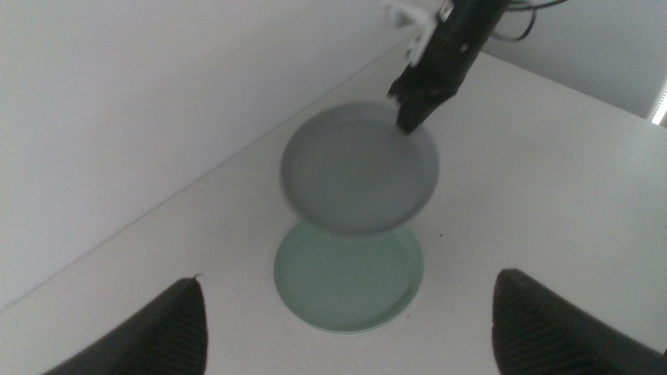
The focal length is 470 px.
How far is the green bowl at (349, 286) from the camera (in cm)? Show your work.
Actual size ≈ 18.2 cm
Edge pixels: (274, 275), (420, 283)
Size in the image = √((420 - 274)² + (283 - 275)²) = 146 px
Depth = focal length × actual size / size in the image = 470 × 18.2 / 146 = 58.6 cm
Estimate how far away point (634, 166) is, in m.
0.648
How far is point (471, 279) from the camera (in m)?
0.570
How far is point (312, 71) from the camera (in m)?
0.793
